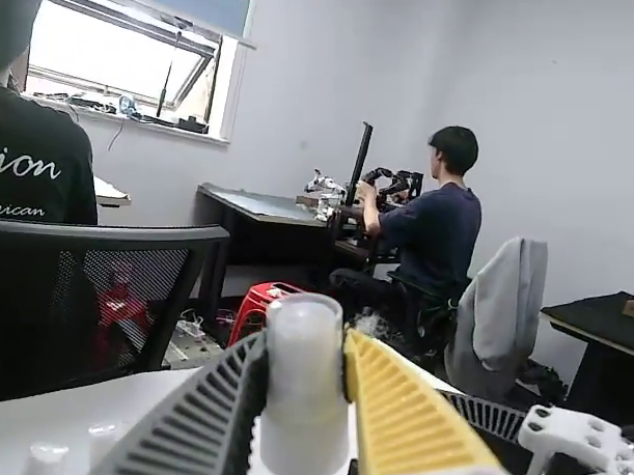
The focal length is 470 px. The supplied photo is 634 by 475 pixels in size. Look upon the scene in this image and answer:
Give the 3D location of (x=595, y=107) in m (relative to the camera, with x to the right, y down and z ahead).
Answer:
(1.390, -0.651, 2.346)

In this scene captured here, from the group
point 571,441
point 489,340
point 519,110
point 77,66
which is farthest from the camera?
point 519,110

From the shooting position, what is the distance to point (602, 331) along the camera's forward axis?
4.499ft

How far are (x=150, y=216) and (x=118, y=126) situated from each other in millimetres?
430

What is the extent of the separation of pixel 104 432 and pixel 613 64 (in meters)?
2.737

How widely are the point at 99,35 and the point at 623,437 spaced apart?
243.0 cm

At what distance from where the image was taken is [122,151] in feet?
6.882

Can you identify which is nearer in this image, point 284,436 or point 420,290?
point 284,436

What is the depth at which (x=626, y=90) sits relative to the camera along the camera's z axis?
2.245 m

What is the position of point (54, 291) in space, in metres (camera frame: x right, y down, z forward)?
(-0.301, 0.063, 0.541)

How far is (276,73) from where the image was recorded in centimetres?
253.2

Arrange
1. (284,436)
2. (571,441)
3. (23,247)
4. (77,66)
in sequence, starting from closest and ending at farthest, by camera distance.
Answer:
1. (284,436)
2. (571,441)
3. (23,247)
4. (77,66)

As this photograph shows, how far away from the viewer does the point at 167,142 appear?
87.33 inches

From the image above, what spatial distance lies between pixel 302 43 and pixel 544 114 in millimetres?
1367

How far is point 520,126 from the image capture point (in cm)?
262.5

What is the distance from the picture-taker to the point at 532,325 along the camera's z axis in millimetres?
1762

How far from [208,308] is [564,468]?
7.438 feet

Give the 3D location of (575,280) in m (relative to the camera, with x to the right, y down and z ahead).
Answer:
(1.315, 0.219, 2.382)

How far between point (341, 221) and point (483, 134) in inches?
44.59

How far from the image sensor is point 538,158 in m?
2.545

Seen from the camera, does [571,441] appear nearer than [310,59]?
Yes

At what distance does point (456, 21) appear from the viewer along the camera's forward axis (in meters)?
2.944

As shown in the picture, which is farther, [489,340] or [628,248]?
[628,248]
